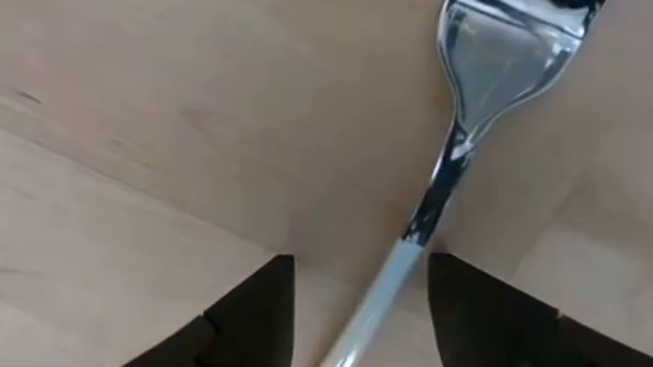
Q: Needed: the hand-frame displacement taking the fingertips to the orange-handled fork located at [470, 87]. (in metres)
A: In the tool frame, the orange-handled fork located at [470, 87] is offset from the fingertips by 0.020 metres to the right, 0.041 metres up and 0.002 metres back.
